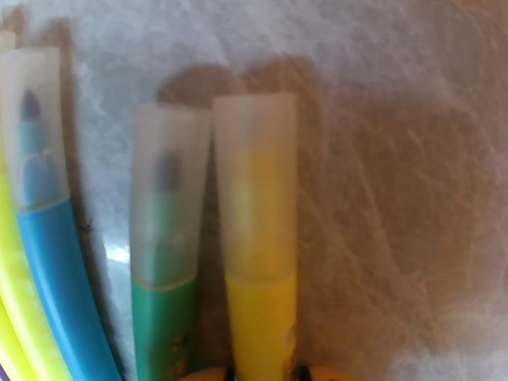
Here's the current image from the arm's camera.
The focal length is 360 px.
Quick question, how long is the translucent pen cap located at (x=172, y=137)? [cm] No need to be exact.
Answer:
4 cm.
